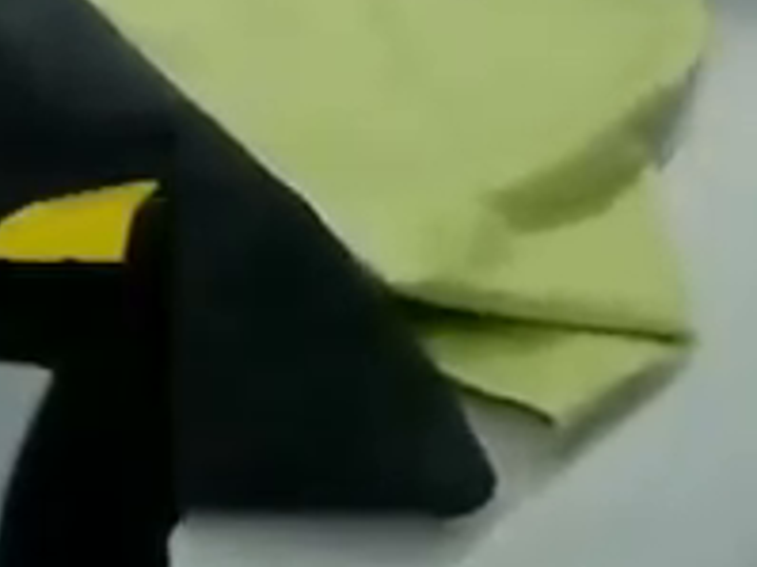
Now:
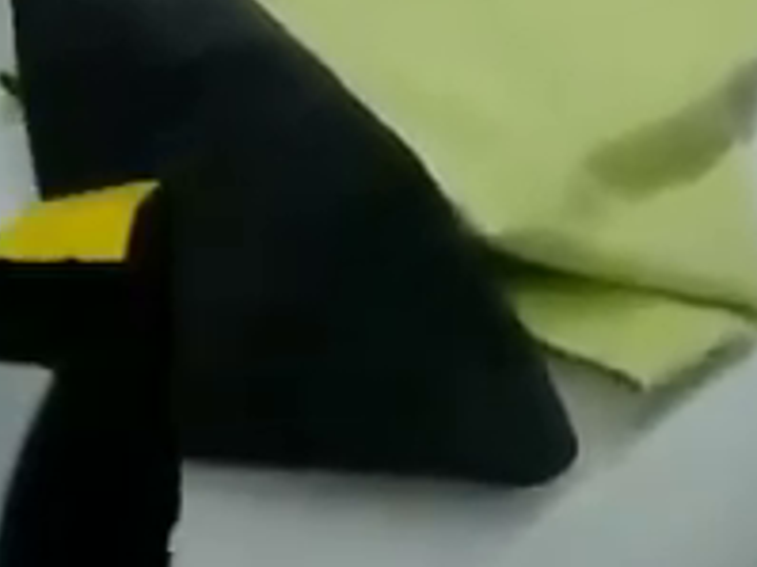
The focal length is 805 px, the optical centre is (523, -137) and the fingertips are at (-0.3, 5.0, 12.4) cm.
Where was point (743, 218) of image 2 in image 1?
[658, 245]
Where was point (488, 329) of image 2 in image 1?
[399, 371]
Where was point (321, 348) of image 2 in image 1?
[237, 395]
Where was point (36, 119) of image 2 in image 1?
out of view
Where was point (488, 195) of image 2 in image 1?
[391, 244]
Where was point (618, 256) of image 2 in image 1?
[528, 293]
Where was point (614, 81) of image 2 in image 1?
[518, 119]
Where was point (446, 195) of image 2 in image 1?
[348, 248]
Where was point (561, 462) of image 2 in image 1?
[480, 496]
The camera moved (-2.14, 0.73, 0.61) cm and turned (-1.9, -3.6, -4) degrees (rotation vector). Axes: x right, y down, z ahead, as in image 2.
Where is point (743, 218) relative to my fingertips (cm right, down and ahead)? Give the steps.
In image 1: (658, 245)
Lens distortion: too large to triangulate
Depth ≈ 24.0 cm
Right of the camera ≈ 7.3 cm
Down from the camera ≈ 11.7 cm
From the fingertips = (right, down, depth) - fingertips = (7.3, 11.7, 24.0) - (-0.3, 5.0, 12.4) = (7.6, 6.7, 11.6) cm
Between the fingers? no
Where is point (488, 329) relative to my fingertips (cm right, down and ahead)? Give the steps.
In image 1: (399, 371)
Lens distortion: too large to triangulate
Depth ≈ 16.9 cm
Right of the camera ≈ -0.8 cm
Down from the camera ≈ 11.1 cm
From the fingertips = (right, down, depth) - fingertips = (-0.8, 11.1, 16.9) - (-0.3, 5.0, 12.4) = (-0.5, 6.1, 4.5) cm
Between the fingers? no
